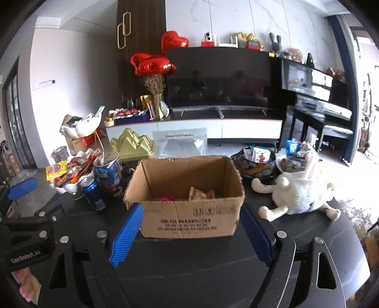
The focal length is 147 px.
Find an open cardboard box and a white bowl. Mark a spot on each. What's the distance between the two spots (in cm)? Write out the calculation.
Open cardboard box: at (189, 218), depth ≈ 28.0 cm
White bowl: at (68, 187), depth ≈ 36.0 cm
Offset across the image ≈ 41.2 cm
Depth offset = 36.0 - 28.0 = 8.0 cm
Total distance = √(offset across the image² + depth offset²) = √(41.2² + 8.0²) = 42.0 cm
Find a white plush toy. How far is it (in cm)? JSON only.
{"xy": [300, 197], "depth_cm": 31.7}
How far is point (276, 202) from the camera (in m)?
0.384
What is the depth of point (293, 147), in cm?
50.5
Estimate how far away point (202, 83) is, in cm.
144.6
